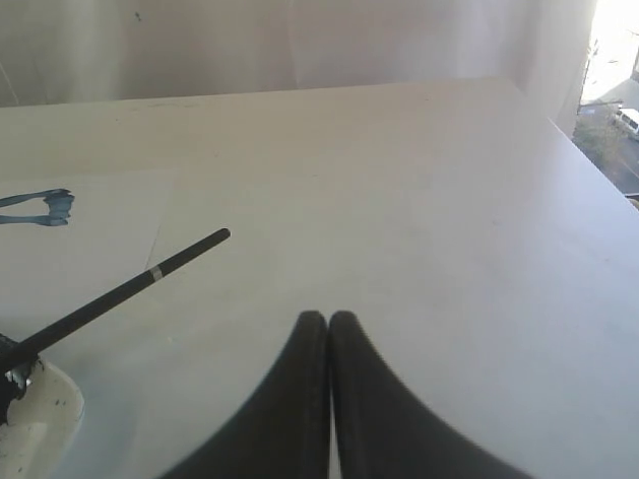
> In three-dimensional space, how far apart are the spot at (595, 349) and the spot at (276, 346)?
[A] 4.4 cm [B] 9.4 cm [C] 20.2 cm [D] 2.1 cm
C
> What depth does the camera see the spot at (612, 269) at?
[A] 84.1 cm [B] 38.4 cm
B
> Could you check if the spot at (595, 349) is closer to the camera than 20 cm?
[A] Yes [B] No
B
> Can you estimate how far the spot at (117, 292) is from the spot at (118, 232)?
[A] 12.7 cm [B] 20.0 cm [C] 31.6 cm [D] 50.0 cm
A
> Which one is more in the foreground, the spot at (118, 232) or the spot at (117, 292)?
[A] the spot at (117, 292) [B] the spot at (118, 232)
A
